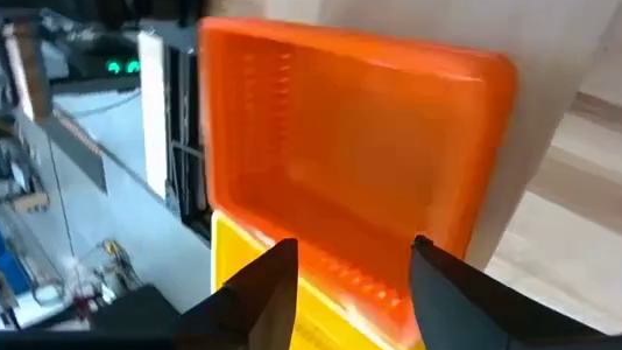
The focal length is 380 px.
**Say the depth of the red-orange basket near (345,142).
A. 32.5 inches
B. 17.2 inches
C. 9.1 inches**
C. 9.1 inches

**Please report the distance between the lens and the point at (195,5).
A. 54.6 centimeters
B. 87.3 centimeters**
A. 54.6 centimeters

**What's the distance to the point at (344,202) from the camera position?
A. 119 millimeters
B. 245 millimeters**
B. 245 millimeters

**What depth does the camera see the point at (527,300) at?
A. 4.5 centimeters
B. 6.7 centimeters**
B. 6.7 centimeters

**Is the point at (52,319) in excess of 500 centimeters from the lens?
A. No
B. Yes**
A. No

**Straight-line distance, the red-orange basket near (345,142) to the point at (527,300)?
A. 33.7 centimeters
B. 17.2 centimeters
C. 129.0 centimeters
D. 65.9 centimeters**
B. 17.2 centimeters

